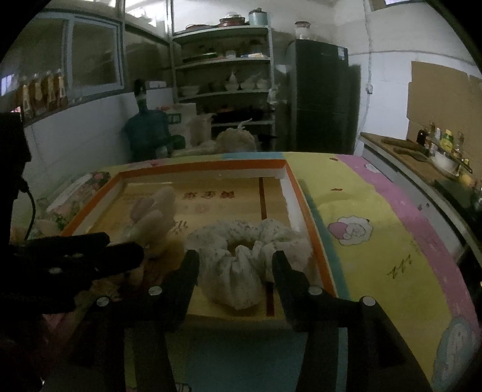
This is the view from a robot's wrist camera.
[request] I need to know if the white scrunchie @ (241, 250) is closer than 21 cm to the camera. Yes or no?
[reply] yes
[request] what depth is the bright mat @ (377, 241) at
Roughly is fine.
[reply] roughly 16 cm
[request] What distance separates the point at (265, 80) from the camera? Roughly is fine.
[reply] roughly 155 cm
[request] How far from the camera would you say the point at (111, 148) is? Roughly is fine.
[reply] roughly 78 cm
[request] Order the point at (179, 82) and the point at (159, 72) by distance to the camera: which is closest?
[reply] the point at (159, 72)
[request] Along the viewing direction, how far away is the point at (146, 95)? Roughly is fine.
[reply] roughly 108 cm
